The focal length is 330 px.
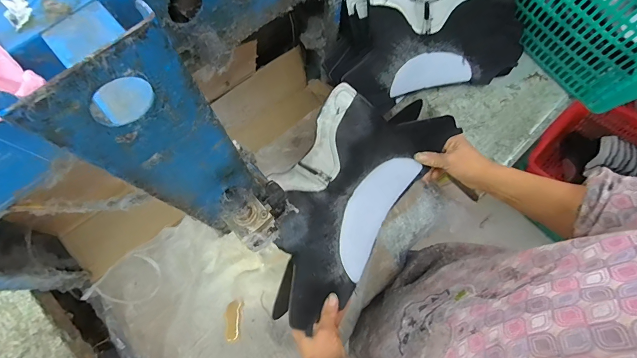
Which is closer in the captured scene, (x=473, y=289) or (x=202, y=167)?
(x=202, y=167)

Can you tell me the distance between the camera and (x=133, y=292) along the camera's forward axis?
615 mm

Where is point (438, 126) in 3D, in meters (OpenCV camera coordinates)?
(0.174, -0.077, 0.484)

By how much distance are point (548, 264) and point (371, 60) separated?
0.44m

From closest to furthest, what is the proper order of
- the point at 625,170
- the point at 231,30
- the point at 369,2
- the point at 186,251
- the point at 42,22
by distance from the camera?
the point at 42,22 < the point at 231,30 < the point at 369,2 < the point at 186,251 < the point at 625,170

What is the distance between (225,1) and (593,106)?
2.356 ft

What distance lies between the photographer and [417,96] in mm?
685

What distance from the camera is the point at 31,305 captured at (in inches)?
21.19

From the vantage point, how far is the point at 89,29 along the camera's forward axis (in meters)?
0.28

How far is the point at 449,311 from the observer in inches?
12.35

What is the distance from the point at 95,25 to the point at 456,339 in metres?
0.40

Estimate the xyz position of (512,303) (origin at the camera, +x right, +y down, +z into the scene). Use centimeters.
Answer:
(14.7, 9.4, 25.2)

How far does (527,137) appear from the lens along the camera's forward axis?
0.67 metres

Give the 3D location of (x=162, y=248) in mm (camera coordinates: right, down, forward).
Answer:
(-290, 129, 620)

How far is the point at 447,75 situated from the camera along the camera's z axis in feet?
2.19

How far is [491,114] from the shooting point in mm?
679

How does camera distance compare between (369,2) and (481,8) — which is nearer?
(369,2)

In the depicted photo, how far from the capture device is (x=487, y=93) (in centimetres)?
68.9

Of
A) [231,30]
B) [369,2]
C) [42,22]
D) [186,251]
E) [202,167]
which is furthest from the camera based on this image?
[186,251]

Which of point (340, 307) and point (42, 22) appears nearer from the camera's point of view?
point (42, 22)

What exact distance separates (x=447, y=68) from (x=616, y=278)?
536 millimetres

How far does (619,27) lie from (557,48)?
105 millimetres

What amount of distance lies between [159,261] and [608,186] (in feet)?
2.23
